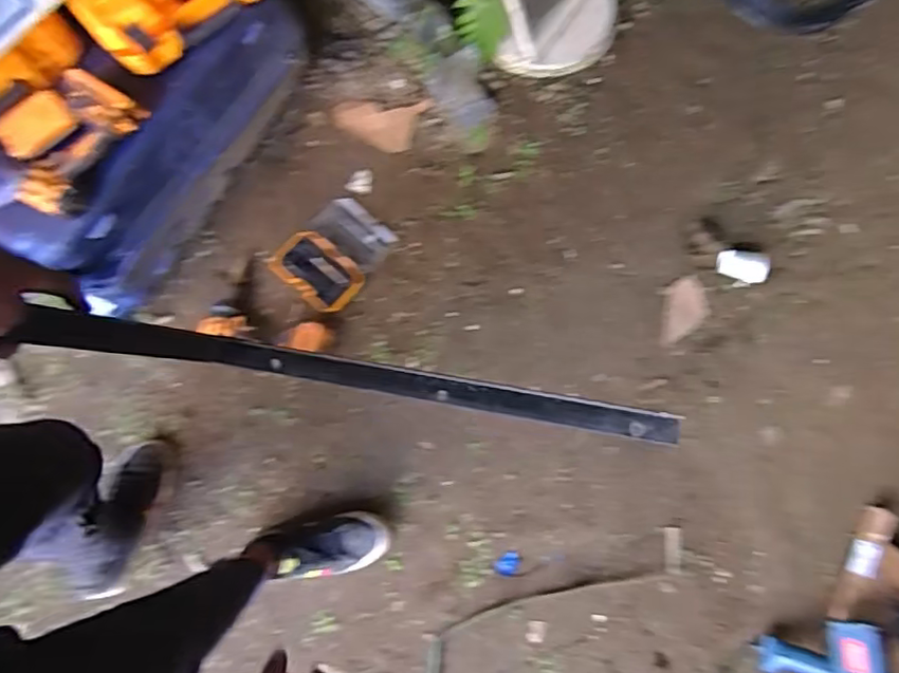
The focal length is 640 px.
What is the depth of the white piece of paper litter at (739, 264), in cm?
142.0
